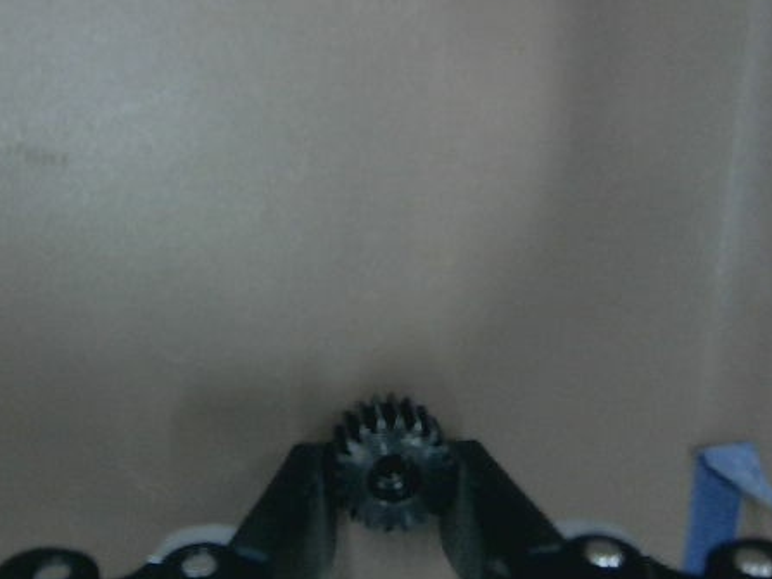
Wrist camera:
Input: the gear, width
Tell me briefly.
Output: The gear: about 2 centimeters.
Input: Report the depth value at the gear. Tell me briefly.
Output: Roughly 15 centimeters.
